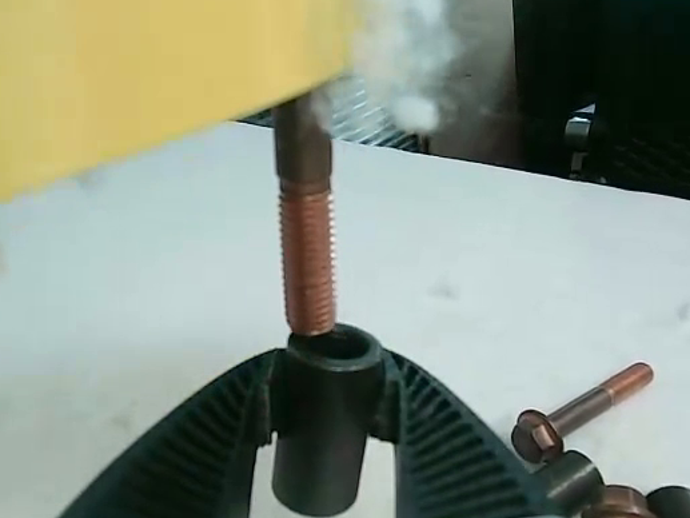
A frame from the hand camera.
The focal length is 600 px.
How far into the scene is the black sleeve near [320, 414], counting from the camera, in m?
0.117 m
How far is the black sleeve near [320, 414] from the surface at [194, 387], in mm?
188 mm
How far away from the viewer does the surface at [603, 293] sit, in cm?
33.0 cm
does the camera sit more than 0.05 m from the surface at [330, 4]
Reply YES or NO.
YES
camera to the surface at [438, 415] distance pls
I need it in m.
0.106 m
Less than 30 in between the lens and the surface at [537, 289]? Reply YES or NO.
YES
